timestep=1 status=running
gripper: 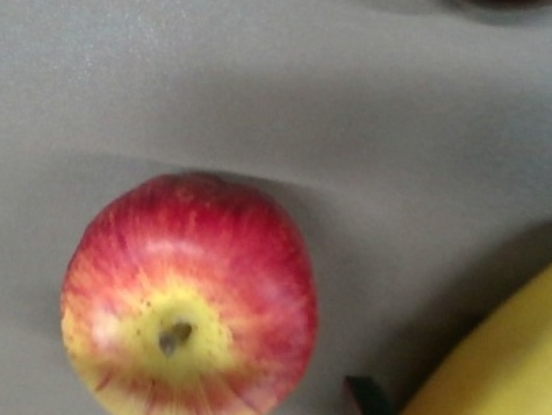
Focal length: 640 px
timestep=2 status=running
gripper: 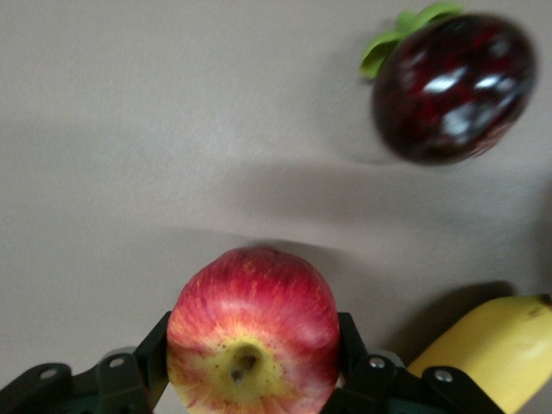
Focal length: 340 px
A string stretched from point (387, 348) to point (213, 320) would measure 11.5 cm.
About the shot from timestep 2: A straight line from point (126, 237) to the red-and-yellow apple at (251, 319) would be 11.5 cm long.
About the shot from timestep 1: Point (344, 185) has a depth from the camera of 22.1 cm.
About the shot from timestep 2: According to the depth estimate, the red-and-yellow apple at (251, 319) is 12.0 cm from the camera.
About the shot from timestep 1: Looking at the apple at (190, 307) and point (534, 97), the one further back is point (534, 97).
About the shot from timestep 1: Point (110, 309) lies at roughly 16.4 cm from the camera.
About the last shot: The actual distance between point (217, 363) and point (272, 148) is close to 11.0 cm.
